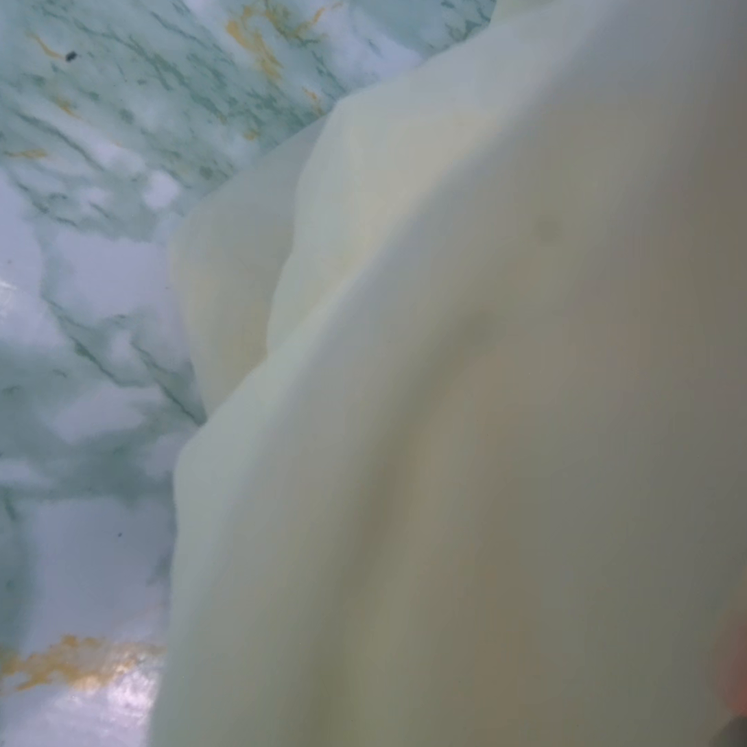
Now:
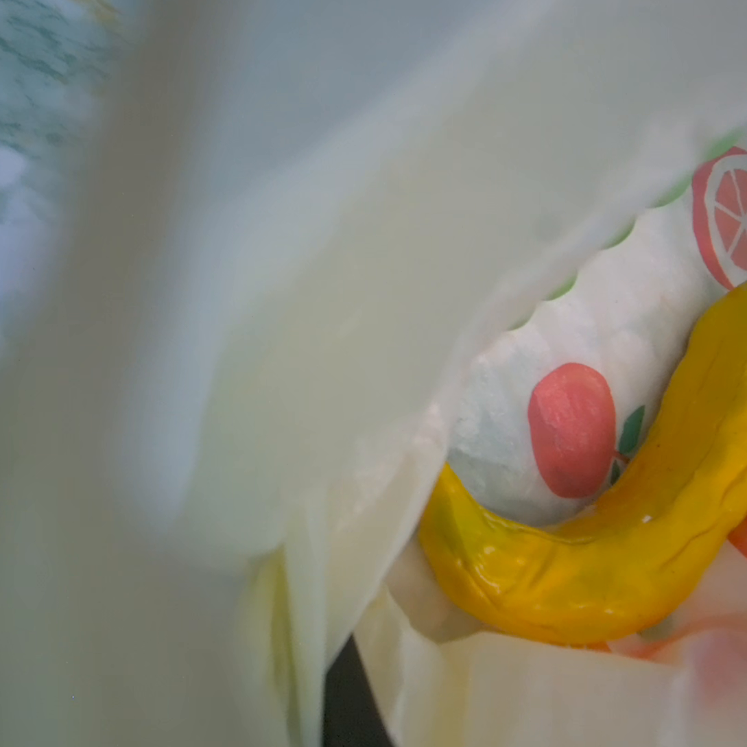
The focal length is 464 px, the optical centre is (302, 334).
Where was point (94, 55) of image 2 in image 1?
[253, 101]
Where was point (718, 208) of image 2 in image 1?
out of view
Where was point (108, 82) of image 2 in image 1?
[260, 129]
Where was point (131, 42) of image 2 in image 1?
[286, 95]
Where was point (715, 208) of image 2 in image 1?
out of view
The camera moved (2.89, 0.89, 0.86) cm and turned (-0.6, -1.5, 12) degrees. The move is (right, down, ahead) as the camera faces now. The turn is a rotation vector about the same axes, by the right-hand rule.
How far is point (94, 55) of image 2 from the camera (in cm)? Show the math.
Match in image 1: (253, 101)
Lens distortion: small, but non-square pixels can throw off triangulation
Depth ≈ 11.1 cm
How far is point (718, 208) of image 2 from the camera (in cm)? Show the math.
Match in image 1: out of view, so can't triangulate
Depth ≈ 18.5 cm
